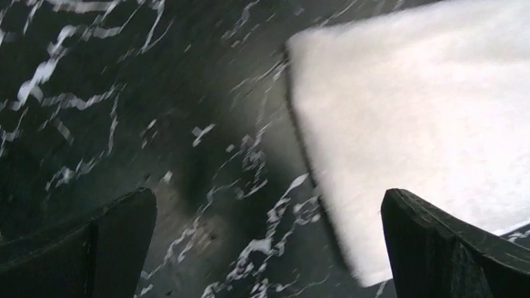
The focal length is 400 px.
Q1. Along the approach direction, how far must the gripper still advance to reach the white towel at (483,101)?
A1. 10 cm

Q2. How far laterally do the gripper fingers have to travel to be aligned with the white towel at (483,101)?
A2. right 14 cm

